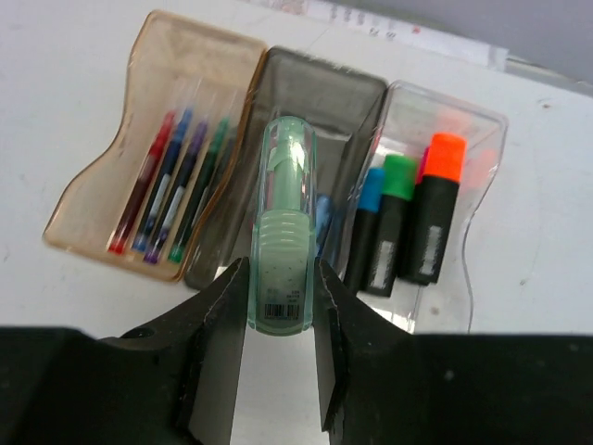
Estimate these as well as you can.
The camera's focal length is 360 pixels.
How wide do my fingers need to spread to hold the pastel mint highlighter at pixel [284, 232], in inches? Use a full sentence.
Edge to edge, the pastel mint highlighter at pixel [284, 232] spans 1.0 in.
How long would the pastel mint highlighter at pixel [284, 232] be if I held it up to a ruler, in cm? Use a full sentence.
At full length, the pastel mint highlighter at pixel [284, 232] measures close to 8.8 cm.
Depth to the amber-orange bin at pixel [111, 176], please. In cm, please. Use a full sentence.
Along the camera's viewing axis, the amber-orange bin at pixel [111, 176] is 23.7 cm out.
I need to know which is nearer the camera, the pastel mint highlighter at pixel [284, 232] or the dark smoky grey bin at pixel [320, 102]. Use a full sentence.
Of the pastel mint highlighter at pixel [284, 232] and the dark smoky grey bin at pixel [320, 102], the one in front from the camera's view is the pastel mint highlighter.
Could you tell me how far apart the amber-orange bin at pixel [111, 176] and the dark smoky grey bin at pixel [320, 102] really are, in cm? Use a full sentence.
The Euclidean distance from the amber-orange bin at pixel [111, 176] to the dark smoky grey bin at pixel [320, 102] measures 15.5 cm.
